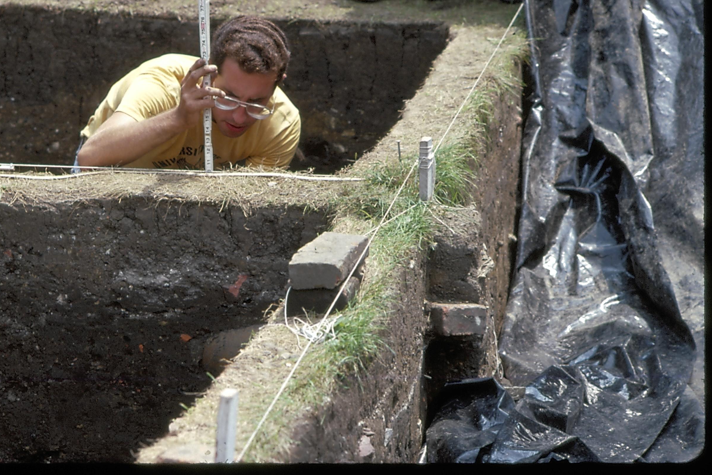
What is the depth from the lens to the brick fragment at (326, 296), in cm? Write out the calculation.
Opposite edges: (287, 304), (359, 289)
Physical size across the line of sight ≈ 20.7 cm
Size in pixels = √((359 - 287)² + (304 - 289)²) = 74 px
Focal length ≈ 1980 px
Distance = focal length × physical size / size in pixels = 1980 × 20.7 / 74 = 553.9 cm
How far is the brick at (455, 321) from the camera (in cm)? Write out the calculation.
Opposite edges: (430, 319), (486, 320)
Physical size across the line of sight ≈ 18.6 cm
Size in pixels = √((486 - 430)² + (320 - 319)²) = 56 px
Distance = focal length × physical size / size in pixels = 1980 × 18.6 / 56 = 657.6 cm
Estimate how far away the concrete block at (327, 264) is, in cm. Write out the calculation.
Opposite edges: (292, 287), (367, 239)
Physical size across the line of sight ≈ 24.6 cm
Size in pixels = √((367 - 292)² + (287 - 239)²) = 89 px
Distance = focal length × physical size / size in pixels = 1980 × 24.6 / 89 = 547.3 cm
